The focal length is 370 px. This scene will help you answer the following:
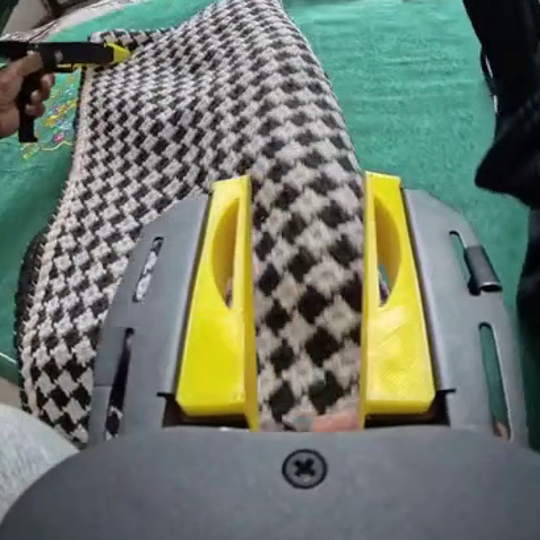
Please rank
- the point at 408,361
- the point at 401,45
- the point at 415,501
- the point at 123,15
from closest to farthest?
the point at 415,501 < the point at 408,361 < the point at 401,45 < the point at 123,15

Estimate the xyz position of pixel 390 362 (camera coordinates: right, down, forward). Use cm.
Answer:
(2.3, 1.9, 6.9)

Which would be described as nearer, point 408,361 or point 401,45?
point 408,361

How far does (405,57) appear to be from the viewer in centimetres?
37.5

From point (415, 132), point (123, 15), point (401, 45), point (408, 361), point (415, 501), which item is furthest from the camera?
point (123, 15)

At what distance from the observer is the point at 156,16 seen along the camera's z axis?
670 millimetres

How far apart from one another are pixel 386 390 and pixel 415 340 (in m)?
0.012

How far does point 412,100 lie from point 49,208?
47.4cm

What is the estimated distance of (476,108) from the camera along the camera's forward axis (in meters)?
0.301

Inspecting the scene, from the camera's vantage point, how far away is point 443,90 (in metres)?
0.327

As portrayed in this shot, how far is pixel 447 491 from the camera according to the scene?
0.148ft

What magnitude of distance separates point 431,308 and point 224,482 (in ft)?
0.172

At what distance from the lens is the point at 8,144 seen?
0.574 metres

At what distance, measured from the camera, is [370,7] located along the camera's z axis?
466 millimetres

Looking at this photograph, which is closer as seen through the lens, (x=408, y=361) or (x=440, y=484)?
(x=440, y=484)

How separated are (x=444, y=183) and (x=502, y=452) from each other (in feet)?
0.881

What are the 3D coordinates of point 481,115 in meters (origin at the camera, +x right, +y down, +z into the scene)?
(0.202, -0.142, 0.295)

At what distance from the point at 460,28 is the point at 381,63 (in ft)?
0.448

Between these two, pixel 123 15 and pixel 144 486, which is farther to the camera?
pixel 123 15

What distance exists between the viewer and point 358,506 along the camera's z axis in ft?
0.151

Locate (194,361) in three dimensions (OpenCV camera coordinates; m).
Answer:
(-0.015, 0.018, 0.074)

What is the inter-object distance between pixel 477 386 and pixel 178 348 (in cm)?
5.9

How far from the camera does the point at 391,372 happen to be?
0.068 metres
